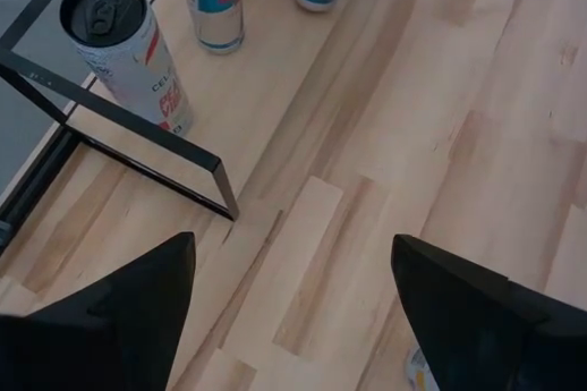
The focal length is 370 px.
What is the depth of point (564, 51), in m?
0.459
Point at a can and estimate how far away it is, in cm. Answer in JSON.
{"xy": [110, 26], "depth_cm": 22.7}
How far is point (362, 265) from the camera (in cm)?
38.7
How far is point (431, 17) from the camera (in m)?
0.471
